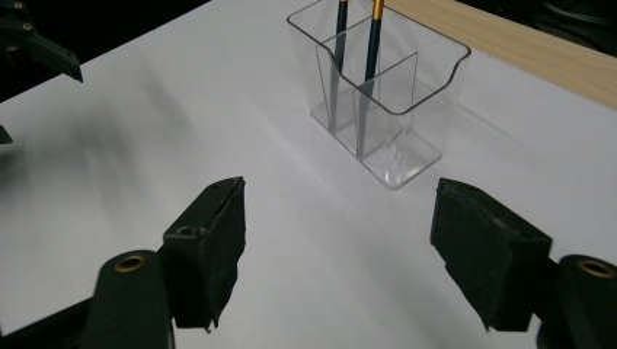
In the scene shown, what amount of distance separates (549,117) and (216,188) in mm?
303

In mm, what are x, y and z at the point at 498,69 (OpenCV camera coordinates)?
(193, -107, 319)

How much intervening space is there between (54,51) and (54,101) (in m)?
0.224

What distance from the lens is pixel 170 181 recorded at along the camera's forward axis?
0.310 metres

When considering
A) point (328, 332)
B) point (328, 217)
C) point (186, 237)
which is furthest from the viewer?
point (328, 217)

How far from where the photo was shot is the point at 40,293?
264mm

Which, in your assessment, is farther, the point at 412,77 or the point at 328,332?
the point at 412,77

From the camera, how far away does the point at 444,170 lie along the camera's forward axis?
0.260m

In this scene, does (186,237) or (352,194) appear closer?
(186,237)

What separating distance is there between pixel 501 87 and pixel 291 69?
0.729ft

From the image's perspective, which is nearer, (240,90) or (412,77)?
(412,77)

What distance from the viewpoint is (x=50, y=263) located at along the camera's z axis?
0.279 metres

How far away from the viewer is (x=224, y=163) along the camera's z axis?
12.17 inches

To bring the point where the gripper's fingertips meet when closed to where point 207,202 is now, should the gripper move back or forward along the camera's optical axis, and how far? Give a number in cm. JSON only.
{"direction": "back", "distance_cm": 3.1}

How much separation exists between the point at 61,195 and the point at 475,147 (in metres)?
0.403

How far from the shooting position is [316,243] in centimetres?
24.3

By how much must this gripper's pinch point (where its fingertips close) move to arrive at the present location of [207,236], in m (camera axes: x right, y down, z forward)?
(-0.031, 0.007, -0.043)

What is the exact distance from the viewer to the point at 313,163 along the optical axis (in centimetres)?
28.9

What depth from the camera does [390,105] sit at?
0.813ft

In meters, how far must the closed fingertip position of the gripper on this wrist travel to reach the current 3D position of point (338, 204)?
0.149

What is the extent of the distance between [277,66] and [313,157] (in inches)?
6.11

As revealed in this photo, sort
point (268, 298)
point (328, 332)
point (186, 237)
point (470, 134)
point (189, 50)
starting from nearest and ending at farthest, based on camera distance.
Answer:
point (186, 237) < point (328, 332) < point (268, 298) < point (470, 134) < point (189, 50)

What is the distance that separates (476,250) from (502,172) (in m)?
0.206

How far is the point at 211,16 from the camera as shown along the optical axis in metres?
0.487

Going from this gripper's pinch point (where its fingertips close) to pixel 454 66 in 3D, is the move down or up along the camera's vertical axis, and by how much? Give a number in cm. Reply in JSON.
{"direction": "up", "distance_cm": 7.7}

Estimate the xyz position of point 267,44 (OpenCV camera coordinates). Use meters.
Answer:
(-0.055, -0.173, 0.418)

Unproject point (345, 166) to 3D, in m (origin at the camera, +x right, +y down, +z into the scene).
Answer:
(0.033, -0.007, 0.281)
